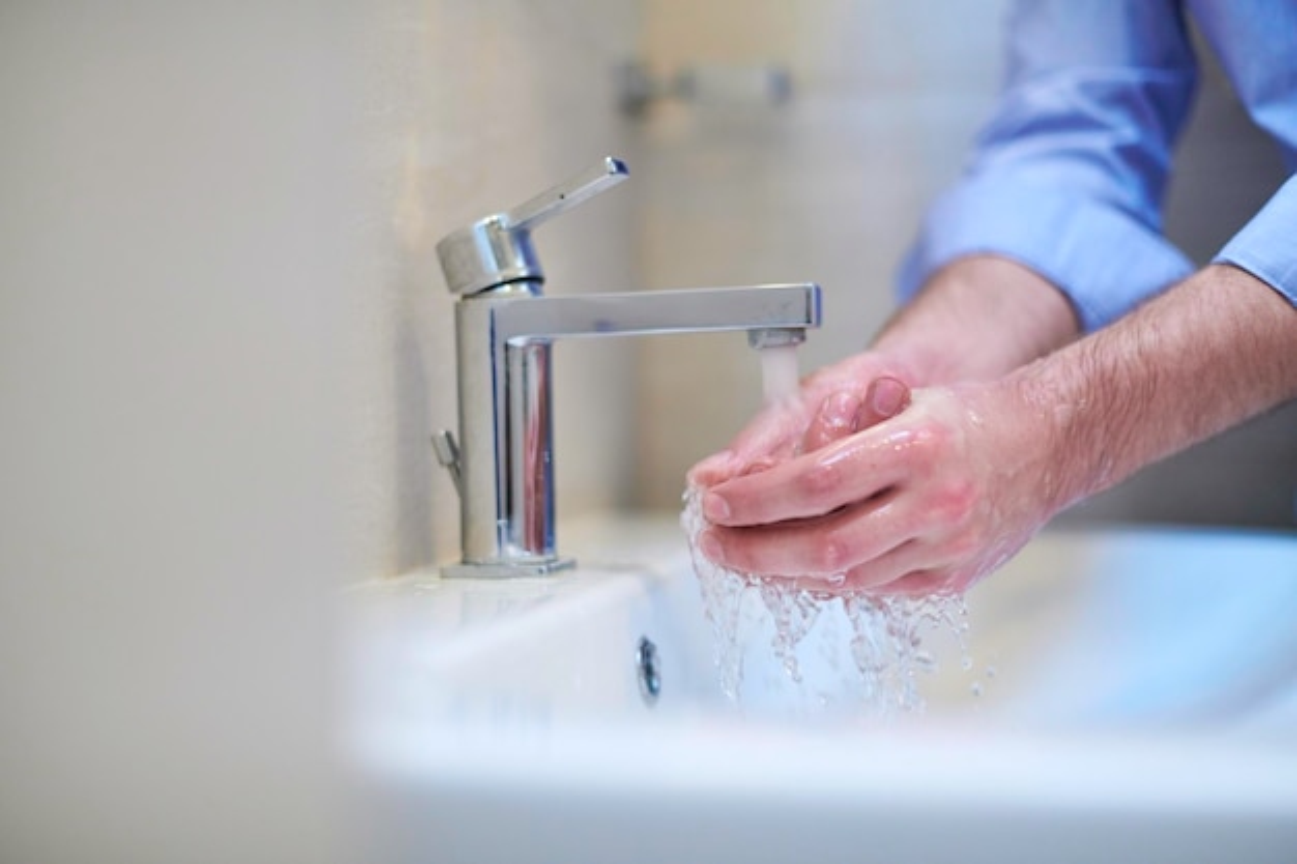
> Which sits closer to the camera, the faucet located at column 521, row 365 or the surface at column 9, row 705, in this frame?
surface at column 9, row 705
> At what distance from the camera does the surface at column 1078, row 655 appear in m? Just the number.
1.070
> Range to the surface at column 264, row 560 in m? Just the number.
0.648
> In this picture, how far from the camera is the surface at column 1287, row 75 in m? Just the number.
1.026
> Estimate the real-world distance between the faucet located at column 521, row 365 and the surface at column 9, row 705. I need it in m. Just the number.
0.265
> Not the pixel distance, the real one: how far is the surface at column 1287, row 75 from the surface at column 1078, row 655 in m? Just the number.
0.292
